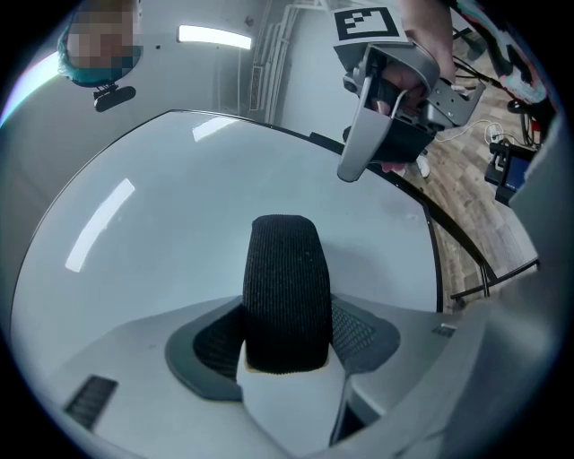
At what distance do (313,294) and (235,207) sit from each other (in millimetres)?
115

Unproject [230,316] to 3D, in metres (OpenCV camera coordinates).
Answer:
(-0.036, 0.057, 0.075)

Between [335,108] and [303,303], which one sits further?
[335,108]

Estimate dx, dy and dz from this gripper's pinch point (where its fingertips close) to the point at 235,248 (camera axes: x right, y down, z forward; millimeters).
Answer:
(-54, -35, 8)

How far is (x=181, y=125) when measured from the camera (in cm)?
24.0

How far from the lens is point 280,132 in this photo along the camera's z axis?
0.265 meters

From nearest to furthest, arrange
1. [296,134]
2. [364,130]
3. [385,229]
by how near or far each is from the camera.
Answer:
[364,130] < [385,229] < [296,134]

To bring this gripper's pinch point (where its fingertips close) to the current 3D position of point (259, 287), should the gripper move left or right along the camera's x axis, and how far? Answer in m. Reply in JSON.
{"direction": "left", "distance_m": 0.028}

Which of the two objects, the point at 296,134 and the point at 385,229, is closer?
the point at 385,229

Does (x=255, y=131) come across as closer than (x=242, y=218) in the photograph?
No

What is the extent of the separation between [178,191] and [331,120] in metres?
3.270

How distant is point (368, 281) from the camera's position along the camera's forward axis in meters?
0.123

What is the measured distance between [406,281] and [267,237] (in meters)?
0.177

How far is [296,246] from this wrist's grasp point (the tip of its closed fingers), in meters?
0.039

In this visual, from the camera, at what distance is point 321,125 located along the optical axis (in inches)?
96.77

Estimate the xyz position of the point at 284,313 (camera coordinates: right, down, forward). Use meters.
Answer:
(-0.001, 0.060, 0.086)

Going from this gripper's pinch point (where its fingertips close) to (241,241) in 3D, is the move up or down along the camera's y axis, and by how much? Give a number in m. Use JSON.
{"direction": "up", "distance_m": 0.041}

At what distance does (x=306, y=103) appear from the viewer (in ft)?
7.378

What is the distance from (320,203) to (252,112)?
353.9 centimetres

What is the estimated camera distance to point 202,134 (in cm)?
22.0

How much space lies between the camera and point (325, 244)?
13.6cm

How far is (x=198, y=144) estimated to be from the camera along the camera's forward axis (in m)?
0.197

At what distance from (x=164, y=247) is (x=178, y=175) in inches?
4.36

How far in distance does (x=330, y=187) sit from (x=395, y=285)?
15.3 centimetres

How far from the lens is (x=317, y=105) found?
7.180 feet

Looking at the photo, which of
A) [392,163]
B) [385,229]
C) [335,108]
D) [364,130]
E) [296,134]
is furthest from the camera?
[335,108]

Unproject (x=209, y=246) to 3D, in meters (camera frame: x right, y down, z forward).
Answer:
(-0.070, 0.017, 0.114)
